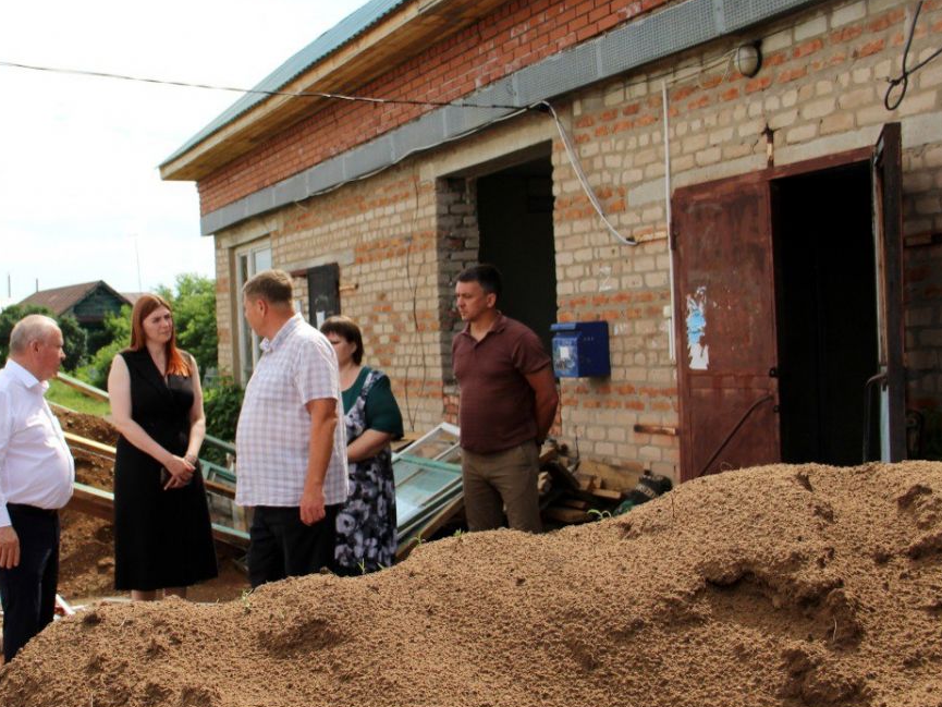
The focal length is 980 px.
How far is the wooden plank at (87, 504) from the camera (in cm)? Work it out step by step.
Edges: (72, 495), (114, 507)
Physical size ≈ 29.0 cm
Size in the image = √((114 - 72)² + (507 - 495)²) = 44 px
Depth = focal length × physical size / size in the image = 980 × 29.0 / 44 = 645.9 cm
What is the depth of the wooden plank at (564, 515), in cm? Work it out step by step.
Edges: (542, 516), (591, 516)
Physical size ≈ 34.4 cm
Size in the image = 591 - 542 = 49 px
Depth = focal length × physical size / size in the image = 980 × 34.4 / 49 = 688.0 cm
